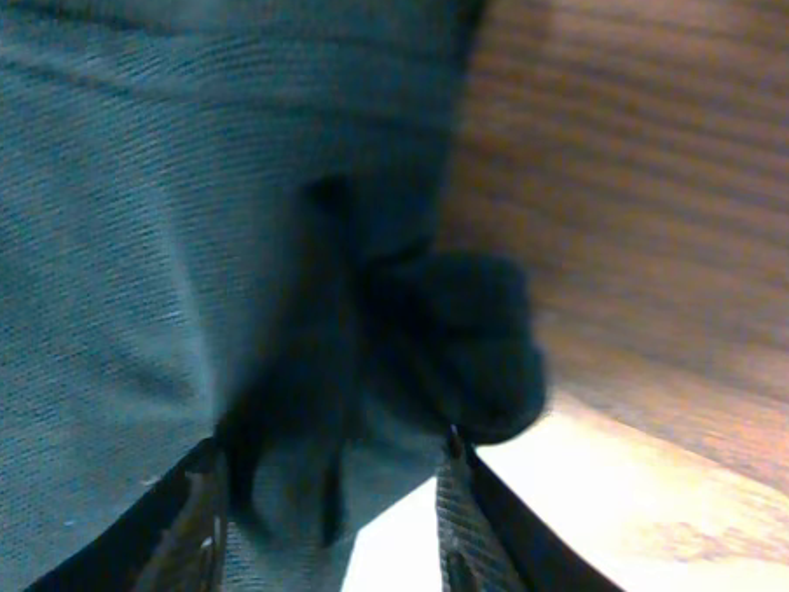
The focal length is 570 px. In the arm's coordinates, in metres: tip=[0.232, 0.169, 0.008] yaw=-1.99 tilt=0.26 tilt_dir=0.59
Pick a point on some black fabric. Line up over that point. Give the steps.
Black fabric: pixel (68, 128)
Where the gripper would land: (345, 448)
Offset right in the image ≈ -0.049 m
Offset up in the image ≈ 0.057 m
Image right, in the arm's axes = (cos(yaw), sin(yaw)) = (cos(-1.99), sin(-1.99)) = (-0.407, -0.913)
Image up, in the arm's axes = (-sin(yaw), cos(yaw)) = (0.913, -0.407)
Move = offset right * image right + offset up * image up = -0.049 * (-0.407, -0.913) + 0.057 * (0.913, -0.407) = (0.072, 0.022) m
Goal = tip + move = (0.232, 0.169) + (0.072, 0.022) = (0.304, 0.191) m
Length of the move = sqrt(0.072^2 + 0.022^2) = 0.075 m
Lined up to begin with (within 0.02 m)? 0.075 >= 0.02, so no
